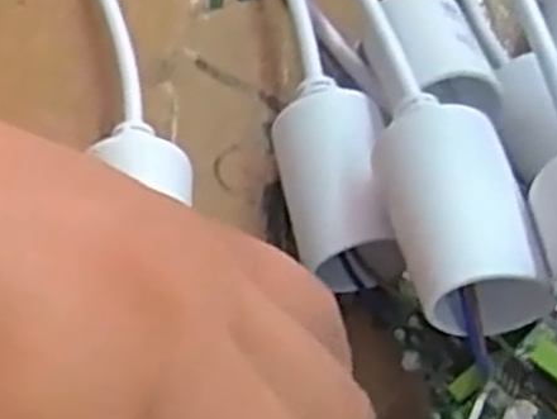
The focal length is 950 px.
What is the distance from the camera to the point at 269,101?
26.1 centimetres

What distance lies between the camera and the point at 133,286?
14.1 cm

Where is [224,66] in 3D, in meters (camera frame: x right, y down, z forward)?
(-0.015, -0.040, 0.266)

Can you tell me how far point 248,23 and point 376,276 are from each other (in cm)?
8.9

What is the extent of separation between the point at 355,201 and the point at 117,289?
8.8 centimetres

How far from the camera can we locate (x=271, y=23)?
27.4 centimetres

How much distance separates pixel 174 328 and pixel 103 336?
1.2 centimetres

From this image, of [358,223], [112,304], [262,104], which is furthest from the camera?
[262,104]

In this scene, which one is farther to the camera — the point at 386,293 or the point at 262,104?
the point at 262,104

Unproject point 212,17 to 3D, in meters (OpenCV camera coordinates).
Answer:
(-0.019, -0.056, 0.275)

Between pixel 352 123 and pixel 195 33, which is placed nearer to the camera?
pixel 352 123

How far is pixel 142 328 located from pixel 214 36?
5.86 inches

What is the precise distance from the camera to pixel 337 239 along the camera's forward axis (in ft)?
0.70

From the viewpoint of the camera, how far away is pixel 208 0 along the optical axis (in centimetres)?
28.2

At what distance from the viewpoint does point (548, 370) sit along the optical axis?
15.1cm

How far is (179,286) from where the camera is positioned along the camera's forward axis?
145 millimetres

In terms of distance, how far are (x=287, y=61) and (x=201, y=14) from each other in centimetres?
3.0

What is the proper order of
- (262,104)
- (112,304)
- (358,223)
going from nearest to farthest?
(112,304), (358,223), (262,104)

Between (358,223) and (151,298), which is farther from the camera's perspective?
(358,223)

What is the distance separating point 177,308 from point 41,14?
159mm

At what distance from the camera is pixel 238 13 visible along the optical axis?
0.910 feet

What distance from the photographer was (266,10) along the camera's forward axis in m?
0.28

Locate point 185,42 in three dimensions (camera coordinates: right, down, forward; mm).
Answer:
(-27, -48, 270)
